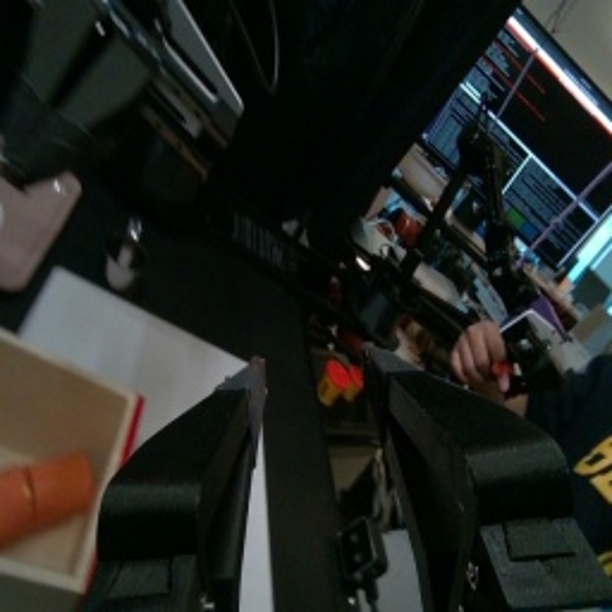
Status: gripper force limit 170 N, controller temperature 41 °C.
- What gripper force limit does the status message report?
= The reported gripper force limit is 170 N.
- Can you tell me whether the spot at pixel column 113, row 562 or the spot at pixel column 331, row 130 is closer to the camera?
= spot at pixel column 113, row 562
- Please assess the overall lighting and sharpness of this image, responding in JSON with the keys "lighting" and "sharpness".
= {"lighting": "dim", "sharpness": "somewhat blurry"}
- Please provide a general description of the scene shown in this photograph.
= The photograph shows a cluttered indoor workspace seen past two black gripper jaws, with a dark work surface and a light wooden box holding an orange object at the lower left. A person's hand is visible on the right near dark equipment. A large screen displaying text is in the upper right.
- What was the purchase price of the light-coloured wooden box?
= The price of the box cannot be determined from the photograph.
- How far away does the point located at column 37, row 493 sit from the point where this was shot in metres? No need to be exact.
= 0.24
